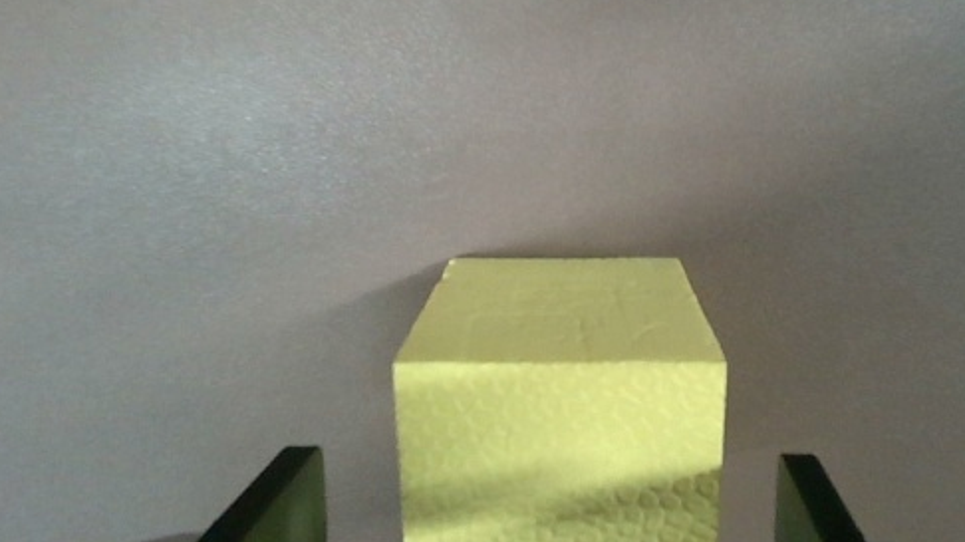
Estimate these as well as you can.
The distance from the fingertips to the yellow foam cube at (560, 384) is 1.5 in.
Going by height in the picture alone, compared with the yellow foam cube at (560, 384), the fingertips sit lower.
